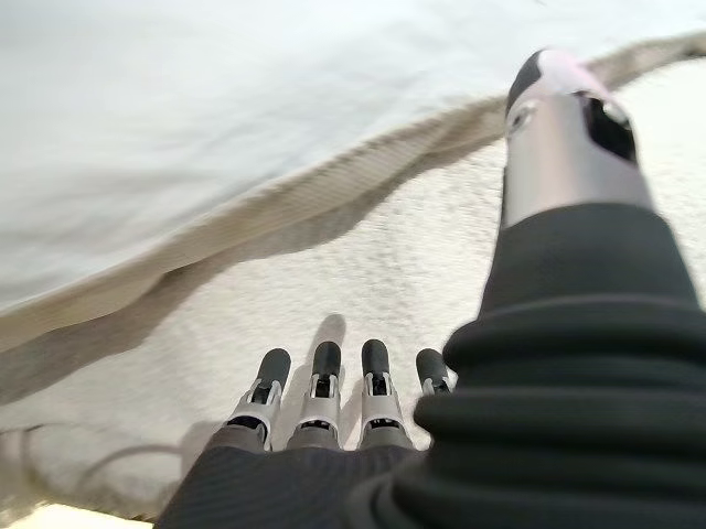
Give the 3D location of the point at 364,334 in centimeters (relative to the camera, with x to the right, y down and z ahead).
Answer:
(1.0, 3.8, 18.5)

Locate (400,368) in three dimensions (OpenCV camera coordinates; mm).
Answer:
(30, 56, 185)

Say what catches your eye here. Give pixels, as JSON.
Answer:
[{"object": "textured cream blanket", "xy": [364, 298]}]

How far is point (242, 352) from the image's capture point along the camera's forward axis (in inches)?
7.33

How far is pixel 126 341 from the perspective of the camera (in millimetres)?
190

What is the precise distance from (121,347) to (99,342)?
13 mm

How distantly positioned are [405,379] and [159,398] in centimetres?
13.7

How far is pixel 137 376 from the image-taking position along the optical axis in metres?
0.190

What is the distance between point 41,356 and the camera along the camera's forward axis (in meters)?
0.188

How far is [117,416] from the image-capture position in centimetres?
19.1

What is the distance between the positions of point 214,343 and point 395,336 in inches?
3.90

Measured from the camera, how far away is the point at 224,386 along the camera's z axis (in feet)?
0.612

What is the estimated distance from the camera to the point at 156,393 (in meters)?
0.189

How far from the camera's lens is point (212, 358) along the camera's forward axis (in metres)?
0.186
